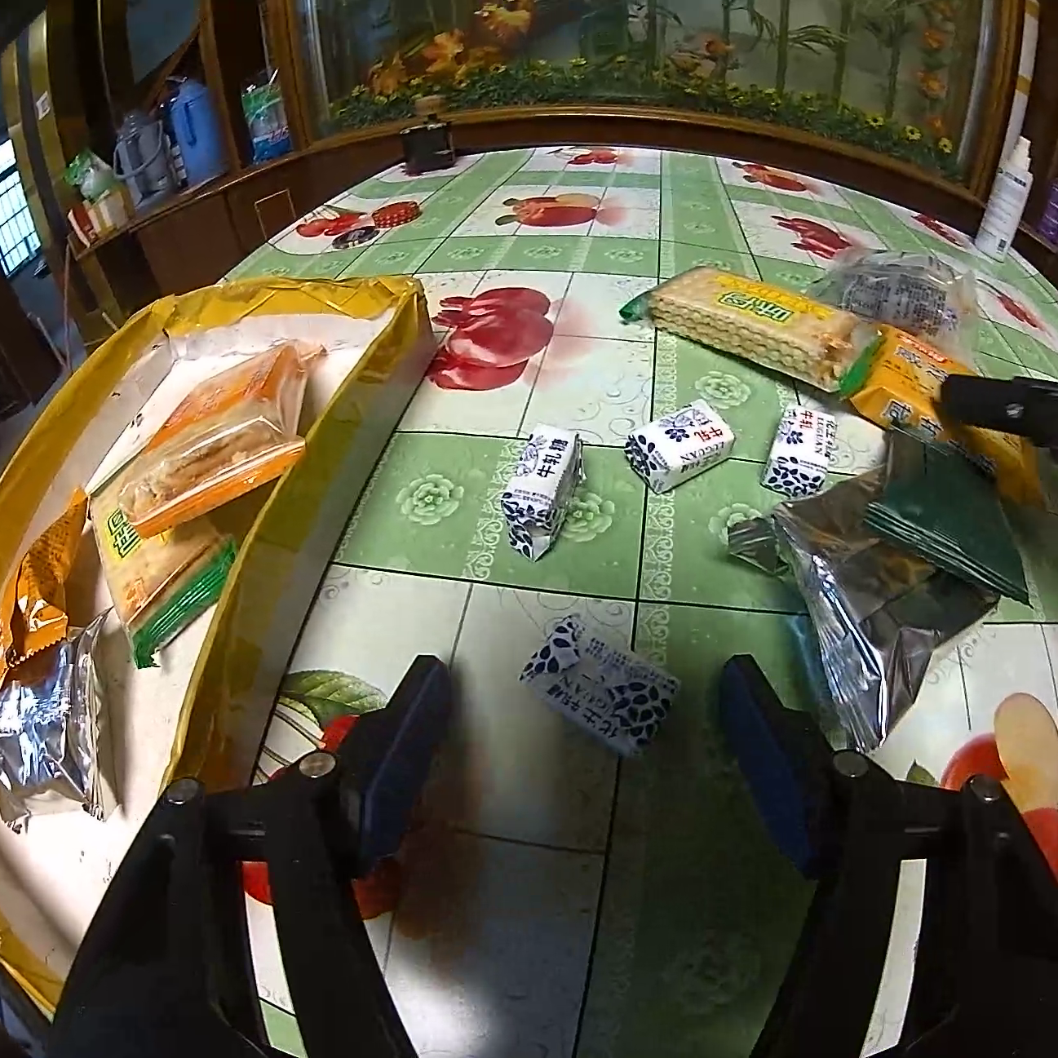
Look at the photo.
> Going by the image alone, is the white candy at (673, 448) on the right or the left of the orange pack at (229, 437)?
right
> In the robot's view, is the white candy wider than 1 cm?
Yes
